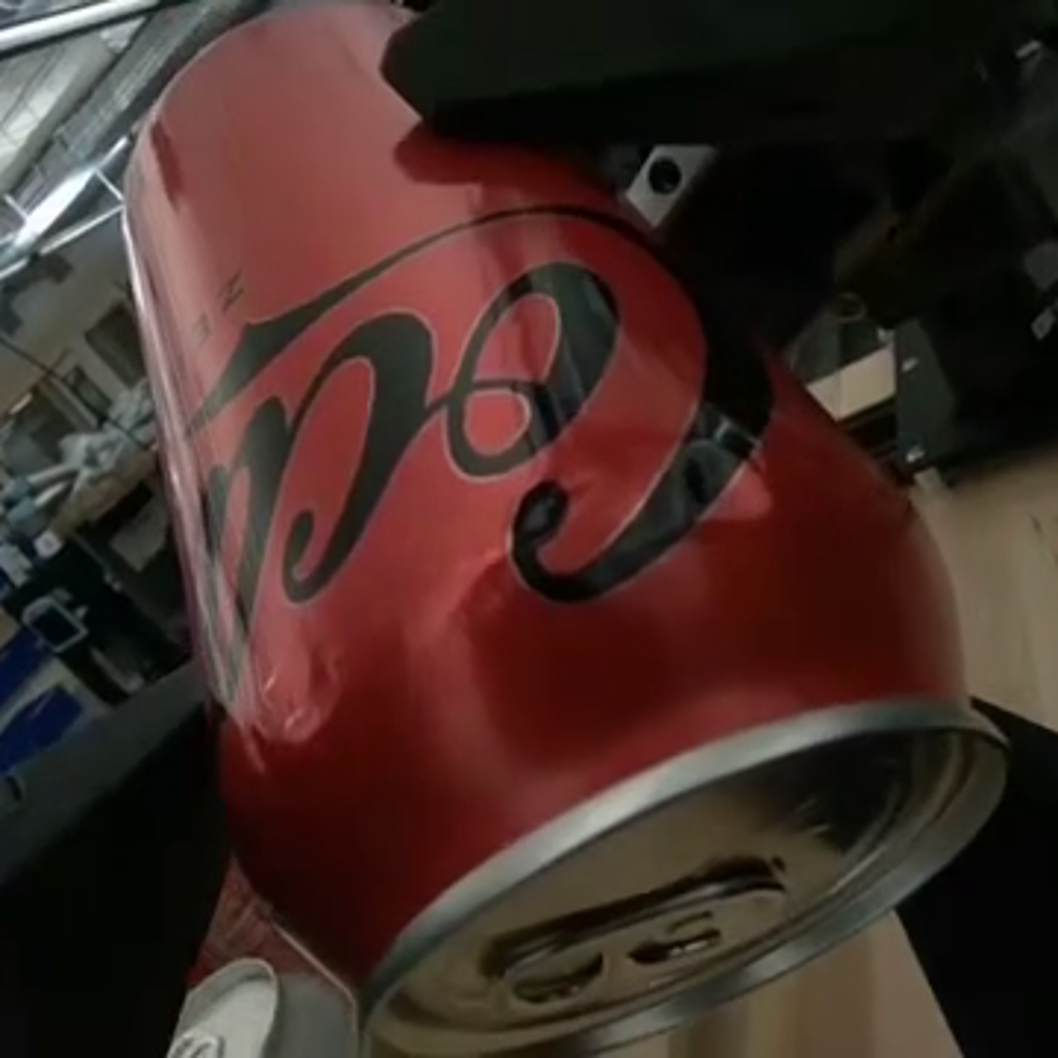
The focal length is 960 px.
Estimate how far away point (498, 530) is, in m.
0.07
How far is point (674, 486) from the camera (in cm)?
7.0
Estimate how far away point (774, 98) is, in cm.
11.1
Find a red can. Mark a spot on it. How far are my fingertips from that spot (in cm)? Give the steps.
Where the fingertips would meet: pixel (556, 703), depth ~ 11.0 cm
Red can: pixel (615, 753), depth ~ 6.5 cm
Forward = object depth - fingertip depth = 6.5 - 11.0 = -4.5 cm
Right of the fingertips ~ 0.0 cm
Down from the fingertips ~ -0.4 cm
Distance = sqrt(forward**2 + right**2 + down**2) = sqrt((-4.5)**2 + 0.0**2 + (-0.4)**2) = 4.5 cm
